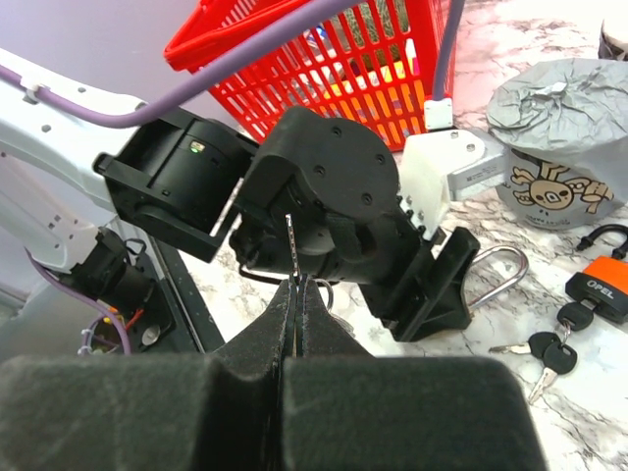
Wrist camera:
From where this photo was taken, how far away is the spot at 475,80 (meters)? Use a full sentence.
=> In camera coordinates, the spot at 475,80 has a depth of 0.548 meters.
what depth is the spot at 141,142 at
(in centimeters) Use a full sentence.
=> The spot at 141,142 has a depth from the camera of 22.0 centimeters.
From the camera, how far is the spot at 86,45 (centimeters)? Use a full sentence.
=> The spot at 86,45 is at a depth of 62.7 centimeters.
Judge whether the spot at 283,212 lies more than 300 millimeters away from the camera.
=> nope
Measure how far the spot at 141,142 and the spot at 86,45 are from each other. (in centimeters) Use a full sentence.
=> The segment joining the spot at 141,142 and the spot at 86,45 has a length of 55.8 centimeters.
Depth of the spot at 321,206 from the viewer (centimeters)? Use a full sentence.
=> Relative to the camera, the spot at 321,206 sits at a depth of 18.3 centimeters.
